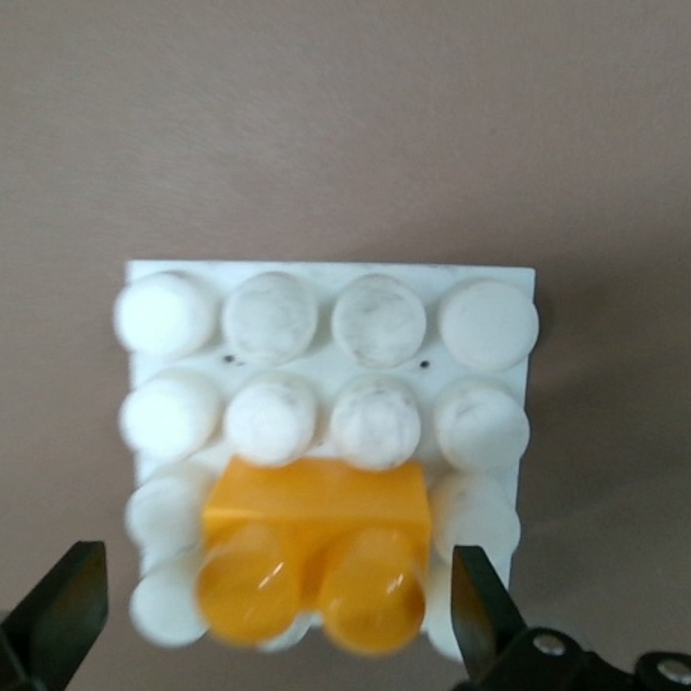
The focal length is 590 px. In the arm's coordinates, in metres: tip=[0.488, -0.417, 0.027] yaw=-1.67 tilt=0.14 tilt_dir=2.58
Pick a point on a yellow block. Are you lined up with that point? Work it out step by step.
Yellow block: at (325, 536)
Where the gripper would land: (281, 556)
Gap right in the image ~ 0.013 m
Gap up in the image ~ 0.013 m
Image right, in the arm's axes = (cos(yaw), sin(yaw)) = (cos(-1.67), sin(-1.67)) = (-0.099, -0.995)
Image up, in the arm's axes = (-sin(yaw), cos(yaw)) = (0.995, -0.099)
Move = gap right * image right + gap up * image up = 0.013 * (-0.099, -0.995) + 0.013 * (0.995, -0.099) = (0.012, -0.014) m
Target = tip + move = (0.488, -0.417) + (0.012, -0.014) = (0.500, -0.431) m
Length of the move = sqrt(0.012**2 + (-0.014)**2) = 0.018 m
Lined up (within 0.02 m)? 0.018 < 0.02, so yes
